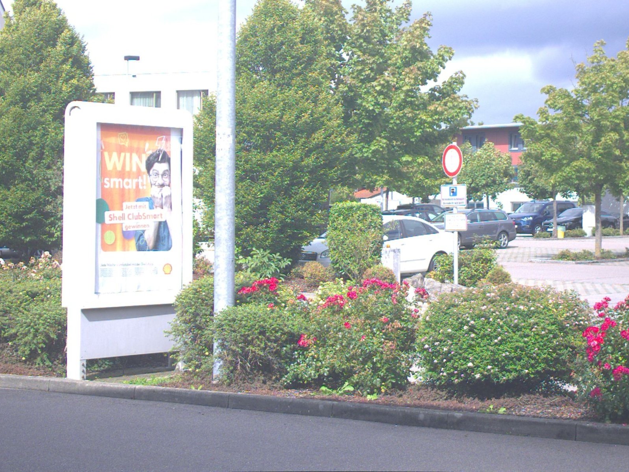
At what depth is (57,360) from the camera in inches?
539

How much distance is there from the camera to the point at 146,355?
44.5 feet

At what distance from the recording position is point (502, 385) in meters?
10.3

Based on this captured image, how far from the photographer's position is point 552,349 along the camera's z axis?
10.2 m

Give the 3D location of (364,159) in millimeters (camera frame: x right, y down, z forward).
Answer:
(1149, -1754, 30990)

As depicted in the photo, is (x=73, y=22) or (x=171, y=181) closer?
(x=171, y=181)

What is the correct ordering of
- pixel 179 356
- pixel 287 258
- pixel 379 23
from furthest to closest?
pixel 379 23
pixel 287 258
pixel 179 356

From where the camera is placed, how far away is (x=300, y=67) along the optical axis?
2691cm

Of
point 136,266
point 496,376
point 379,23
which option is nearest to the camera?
point 496,376

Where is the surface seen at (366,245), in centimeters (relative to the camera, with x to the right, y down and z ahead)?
(96, 17, 2503)

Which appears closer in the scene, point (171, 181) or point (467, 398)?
point (467, 398)

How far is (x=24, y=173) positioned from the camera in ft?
107

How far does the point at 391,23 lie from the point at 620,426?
23243 mm

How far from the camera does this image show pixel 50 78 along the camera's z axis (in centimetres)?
3272

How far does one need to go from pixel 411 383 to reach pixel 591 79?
96.3 feet

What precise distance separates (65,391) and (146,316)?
1.77 metres

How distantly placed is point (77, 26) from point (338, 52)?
9.21 metres

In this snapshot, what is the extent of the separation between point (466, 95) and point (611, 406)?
22288 millimetres

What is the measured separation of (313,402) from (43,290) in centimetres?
487

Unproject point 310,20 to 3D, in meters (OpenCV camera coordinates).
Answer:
(-0.07, -4.31, 27.09)

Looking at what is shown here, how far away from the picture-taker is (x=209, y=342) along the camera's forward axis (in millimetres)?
12987

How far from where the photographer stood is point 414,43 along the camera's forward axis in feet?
103

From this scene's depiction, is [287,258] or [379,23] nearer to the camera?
[287,258]
